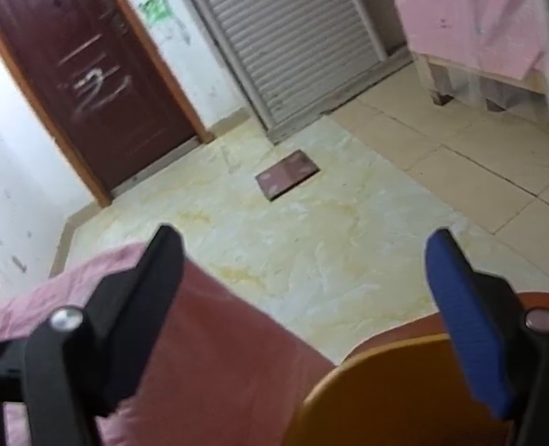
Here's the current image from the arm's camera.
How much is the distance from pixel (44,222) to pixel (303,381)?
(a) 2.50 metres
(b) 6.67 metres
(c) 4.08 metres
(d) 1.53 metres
a
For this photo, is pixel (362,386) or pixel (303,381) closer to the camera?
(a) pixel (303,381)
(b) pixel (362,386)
b
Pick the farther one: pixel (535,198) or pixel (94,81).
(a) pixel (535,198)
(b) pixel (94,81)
b
